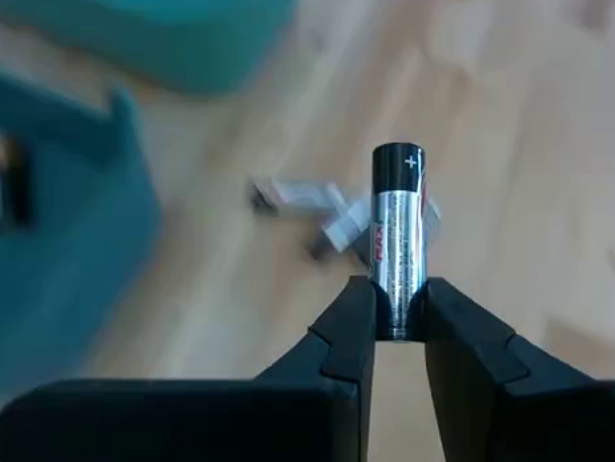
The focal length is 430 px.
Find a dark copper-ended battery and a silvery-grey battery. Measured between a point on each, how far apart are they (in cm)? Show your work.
Dark copper-ended battery: at (5, 153), depth ≈ 21.5 cm
Silvery-grey battery: at (400, 196), depth ≈ 9.8 cm
Difference in the image plane ≈ 19.0 cm
Depth difference = 21.5 - 9.8 = 11.7 cm
Total distance = √(difference in the image plane² + depth difference²) = √(19.0² + 11.7²) = 22.3 cm
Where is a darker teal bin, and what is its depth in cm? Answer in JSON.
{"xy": [189, 33], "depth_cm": 19.0}
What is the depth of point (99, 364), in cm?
20.2
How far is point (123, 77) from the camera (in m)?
0.254
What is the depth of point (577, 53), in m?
0.316
